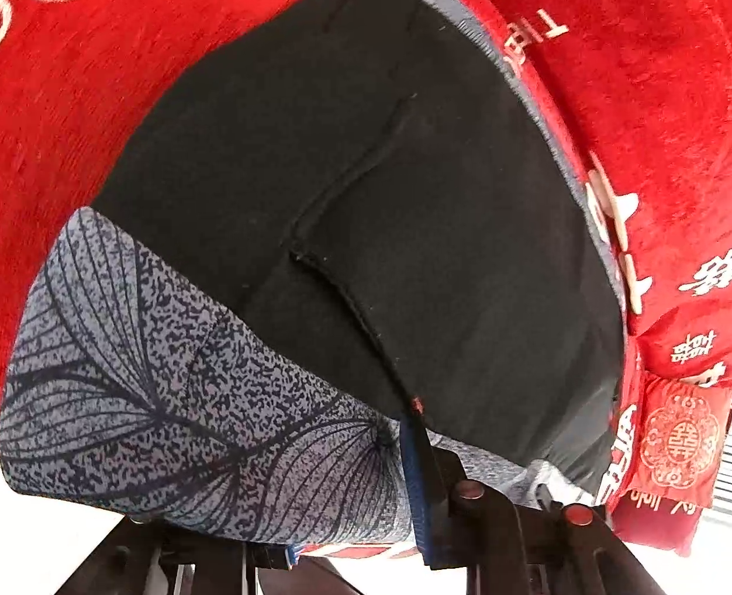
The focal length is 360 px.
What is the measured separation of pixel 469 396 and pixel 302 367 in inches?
3.42

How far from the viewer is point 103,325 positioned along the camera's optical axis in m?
0.061

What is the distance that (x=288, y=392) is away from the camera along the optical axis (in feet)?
0.324

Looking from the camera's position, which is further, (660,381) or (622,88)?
(660,381)

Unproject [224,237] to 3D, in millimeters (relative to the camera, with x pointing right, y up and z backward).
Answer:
(-41, 18, -99)

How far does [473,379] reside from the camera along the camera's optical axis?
16.2 cm

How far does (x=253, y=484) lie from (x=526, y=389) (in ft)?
0.554

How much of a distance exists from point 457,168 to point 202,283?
0.423ft

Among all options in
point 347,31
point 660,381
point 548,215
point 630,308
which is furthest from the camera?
point 660,381

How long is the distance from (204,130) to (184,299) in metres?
0.054

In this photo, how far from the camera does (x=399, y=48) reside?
0.149 meters

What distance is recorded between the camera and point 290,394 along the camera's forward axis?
99 millimetres

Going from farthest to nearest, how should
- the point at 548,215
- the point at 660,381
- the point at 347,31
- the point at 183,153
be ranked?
the point at 660,381
the point at 548,215
the point at 347,31
the point at 183,153

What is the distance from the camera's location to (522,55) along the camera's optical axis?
0.893 ft

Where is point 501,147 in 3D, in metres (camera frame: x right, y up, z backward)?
(0.083, 0.094, -0.199)

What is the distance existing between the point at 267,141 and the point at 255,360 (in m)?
0.069

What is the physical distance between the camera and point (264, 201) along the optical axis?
106mm

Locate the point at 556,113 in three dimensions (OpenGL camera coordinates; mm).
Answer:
(201, 200, -311)

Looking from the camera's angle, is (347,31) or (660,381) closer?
(347,31)

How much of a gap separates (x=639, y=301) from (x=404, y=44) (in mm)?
587

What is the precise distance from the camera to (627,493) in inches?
30.84

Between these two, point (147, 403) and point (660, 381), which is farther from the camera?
point (660, 381)

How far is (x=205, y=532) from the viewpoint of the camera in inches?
2.25
